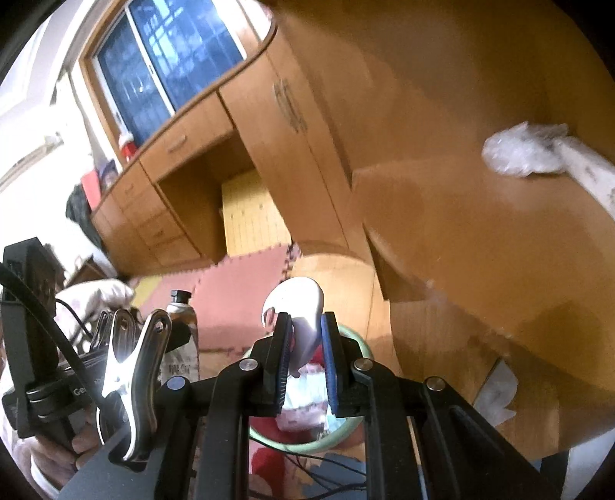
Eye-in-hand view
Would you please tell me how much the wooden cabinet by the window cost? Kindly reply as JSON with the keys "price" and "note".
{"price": null, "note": "The price can't be told from the photo."}
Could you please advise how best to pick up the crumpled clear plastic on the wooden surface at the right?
Pinch it gently.
Is the spot at pixel (426, 397) nearer to the camera than the bin at (304, 448), or the other way round?
The spot at pixel (426, 397)
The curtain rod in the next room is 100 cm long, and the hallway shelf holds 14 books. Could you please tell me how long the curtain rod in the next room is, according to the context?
The curtain rod in the next room is 100 cm long.
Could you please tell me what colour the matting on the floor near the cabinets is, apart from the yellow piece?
The matting is a dusty pink colour.
Please verify whether the lens is less than 40 mm from the spot at pixel (413, 398). Answer yes or no.
No
Camera-to-spot at (183, 309) range? A rough figure will do.
178 mm
distance the spot at (183, 309) and the bin at (304, 448)
A rough figure will do.
258 mm
